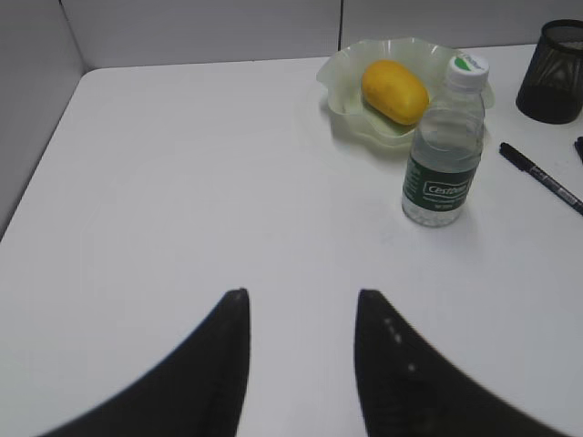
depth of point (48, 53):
58 cm
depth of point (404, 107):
54 cm
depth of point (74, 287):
41 cm
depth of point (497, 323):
38 cm
